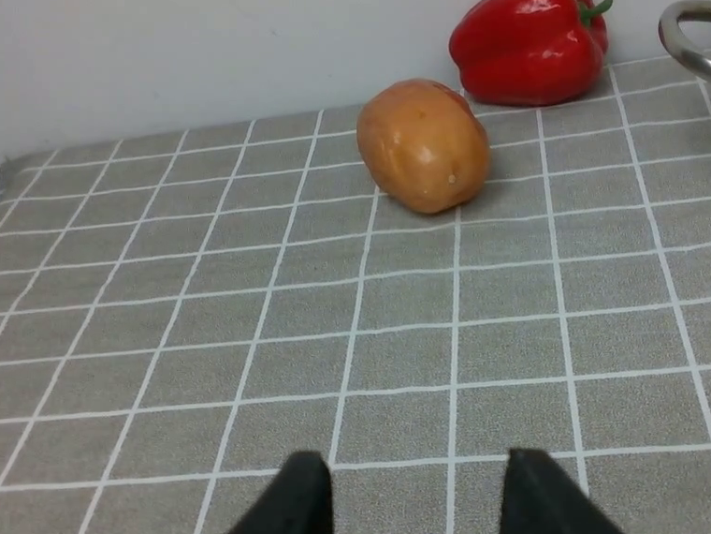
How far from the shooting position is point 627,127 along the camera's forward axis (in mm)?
470

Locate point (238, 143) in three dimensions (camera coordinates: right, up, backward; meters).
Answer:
(-0.075, 0.079, -0.550)

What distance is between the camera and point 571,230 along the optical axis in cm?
40.7

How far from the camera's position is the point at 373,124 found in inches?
17.00

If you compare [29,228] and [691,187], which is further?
[29,228]

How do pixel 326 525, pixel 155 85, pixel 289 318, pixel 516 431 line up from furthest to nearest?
pixel 155 85, pixel 289 318, pixel 516 431, pixel 326 525

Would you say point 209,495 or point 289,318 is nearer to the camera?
point 209,495

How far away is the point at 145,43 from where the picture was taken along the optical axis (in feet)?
1.807

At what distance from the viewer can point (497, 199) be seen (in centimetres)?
44.2

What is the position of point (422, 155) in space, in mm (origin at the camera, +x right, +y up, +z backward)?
(32, 54, -407)

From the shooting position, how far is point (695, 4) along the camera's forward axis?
0.402m

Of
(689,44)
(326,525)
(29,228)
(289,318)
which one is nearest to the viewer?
(326,525)

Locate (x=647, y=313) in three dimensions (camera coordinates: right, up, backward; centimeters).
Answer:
(12.3, -2.0, -35.1)

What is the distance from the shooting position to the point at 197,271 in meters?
0.446

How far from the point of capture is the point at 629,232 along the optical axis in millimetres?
396

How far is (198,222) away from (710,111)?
29.2 centimetres

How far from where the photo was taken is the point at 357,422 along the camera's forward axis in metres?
0.338

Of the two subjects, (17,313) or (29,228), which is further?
(29,228)

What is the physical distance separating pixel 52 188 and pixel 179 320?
7.39 inches

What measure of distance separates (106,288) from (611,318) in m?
0.258

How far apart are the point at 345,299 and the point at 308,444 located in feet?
0.291

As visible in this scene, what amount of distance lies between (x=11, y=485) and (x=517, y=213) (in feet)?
0.863

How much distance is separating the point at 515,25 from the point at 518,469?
1.334 feet
